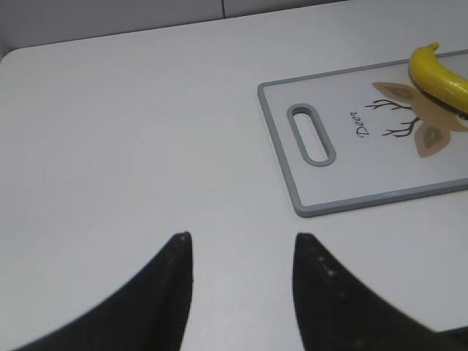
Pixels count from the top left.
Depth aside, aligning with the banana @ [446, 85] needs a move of 25.8 centimetres to the right and 0.6 centimetres up.
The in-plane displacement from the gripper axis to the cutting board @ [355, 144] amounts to 14.1 centimetres to the right and 5.8 centimetres down.
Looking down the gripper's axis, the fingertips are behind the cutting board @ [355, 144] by 31.8 centimetres.
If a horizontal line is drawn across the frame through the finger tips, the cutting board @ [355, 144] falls above it.
